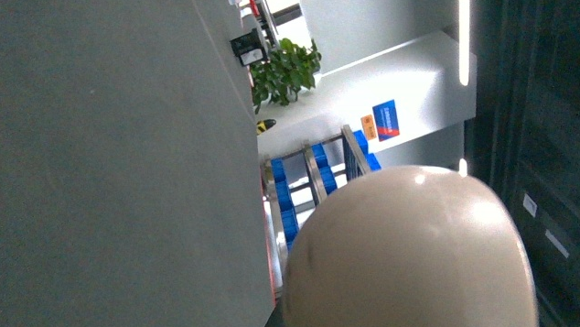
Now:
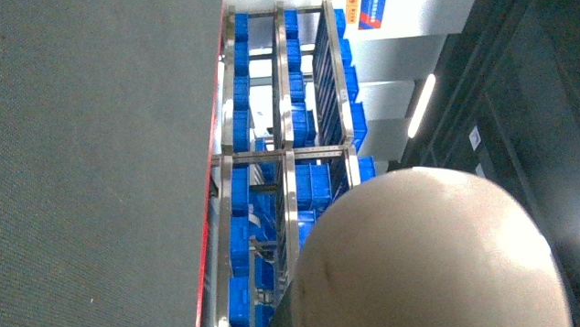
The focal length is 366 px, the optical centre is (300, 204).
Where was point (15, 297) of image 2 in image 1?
out of view
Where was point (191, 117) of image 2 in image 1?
[254, 283]
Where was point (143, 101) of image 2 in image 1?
[220, 290]
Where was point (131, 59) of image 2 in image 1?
[208, 264]
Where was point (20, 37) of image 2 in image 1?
[154, 290]
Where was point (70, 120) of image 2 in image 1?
out of view
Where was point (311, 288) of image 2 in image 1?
on the gripper
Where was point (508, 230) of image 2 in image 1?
on the gripper
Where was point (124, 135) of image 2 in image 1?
[213, 322]
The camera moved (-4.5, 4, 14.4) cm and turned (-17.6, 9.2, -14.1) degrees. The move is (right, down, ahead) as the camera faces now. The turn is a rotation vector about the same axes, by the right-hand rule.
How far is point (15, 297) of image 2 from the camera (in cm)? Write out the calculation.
Same point in image 1: out of view, so can't triangulate
Estimated depth ~ 23.7 cm
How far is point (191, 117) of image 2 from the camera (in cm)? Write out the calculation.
Same point in image 1: (254, 283)
Lens distortion: small
Without the rotation = (254, 283) rotated by (17.6, -9.2, 14.1) degrees = (189, 150)
Disparity in y = 150 - 117 = 33 px
Pixels from centre = 150 - 204 = -54 px
Depth = (focal length * move down - pixels from centre * move ahead) / disparity = (366 * 4 - (-54) * 14.4) / 33 = (1464 - (-777.6)) / 33 = 2241.6 / 33 = 67.9 cm
